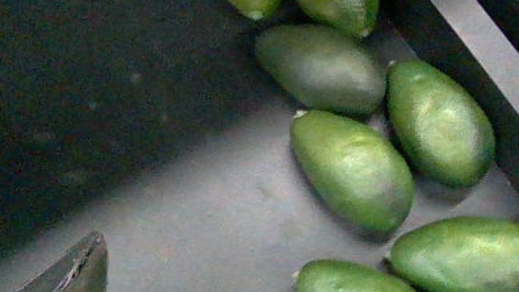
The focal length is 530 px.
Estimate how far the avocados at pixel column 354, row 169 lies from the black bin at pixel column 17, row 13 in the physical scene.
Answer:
Best guess: 0.296 meters.
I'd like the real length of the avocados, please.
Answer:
Maybe 0.097 meters.
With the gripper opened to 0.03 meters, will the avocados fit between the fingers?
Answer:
no
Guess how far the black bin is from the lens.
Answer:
I'd say 0.416 meters.
